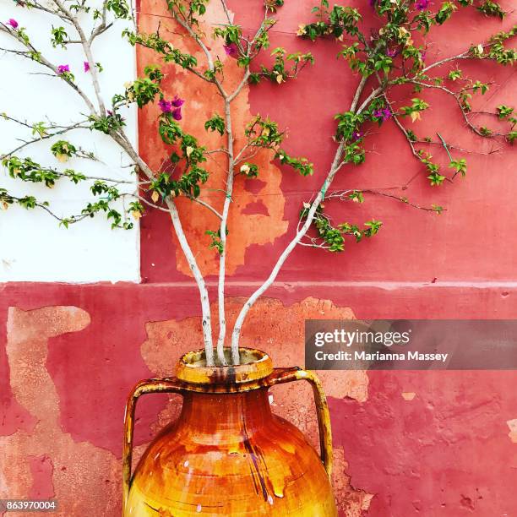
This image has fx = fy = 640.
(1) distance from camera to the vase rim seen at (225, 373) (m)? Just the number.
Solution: 1.40
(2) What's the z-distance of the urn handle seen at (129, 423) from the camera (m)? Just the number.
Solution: 1.47
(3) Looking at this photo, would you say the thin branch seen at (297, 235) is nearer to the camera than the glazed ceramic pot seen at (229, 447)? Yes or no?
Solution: no
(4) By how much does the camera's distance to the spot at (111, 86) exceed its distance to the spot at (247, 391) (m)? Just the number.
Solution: 0.35
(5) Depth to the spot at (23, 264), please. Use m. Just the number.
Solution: 1.80
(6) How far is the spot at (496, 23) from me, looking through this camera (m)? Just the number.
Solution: 1.87
